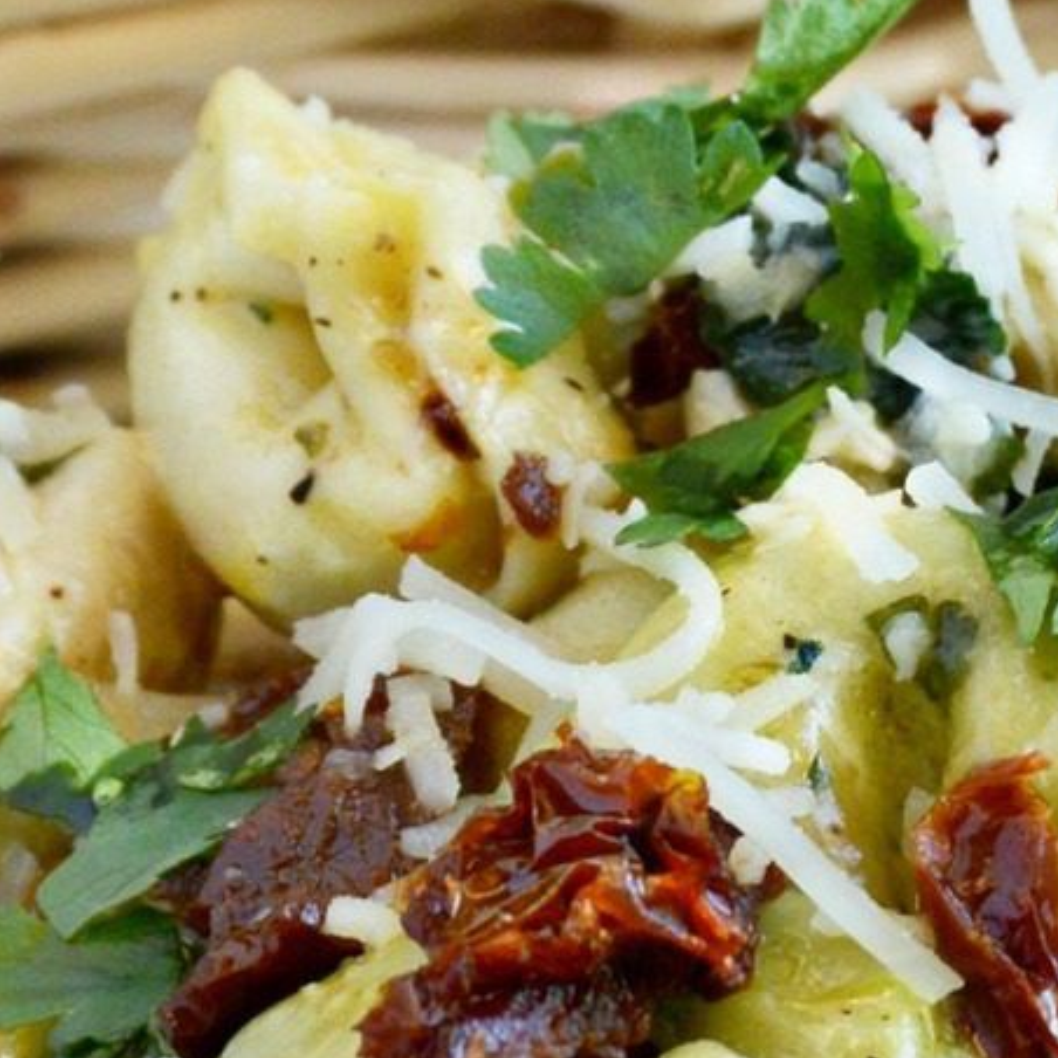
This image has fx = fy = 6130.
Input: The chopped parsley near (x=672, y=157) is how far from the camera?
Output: Approximately 334 mm
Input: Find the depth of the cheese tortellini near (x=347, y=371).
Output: Approximately 338 mm
